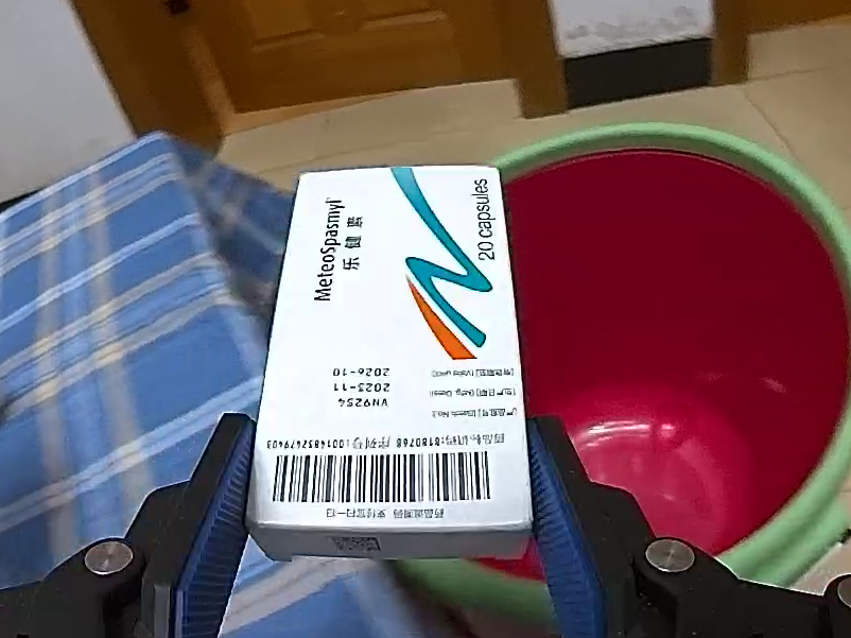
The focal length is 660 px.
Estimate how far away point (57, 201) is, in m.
0.441
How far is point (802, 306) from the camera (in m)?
0.270
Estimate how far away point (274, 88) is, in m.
1.712
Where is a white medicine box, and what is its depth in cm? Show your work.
Location: (389, 418)
Opposite edges: (268, 362), (519, 361)
Span in pixels = sqrt((519 - 268)**2 + (362 - 361)**2) = 251 px
True span ~ 4.7 cm
Depth = focal length * true span / span in pixels = 660 * 4.7 / 251 = 12.4 cm
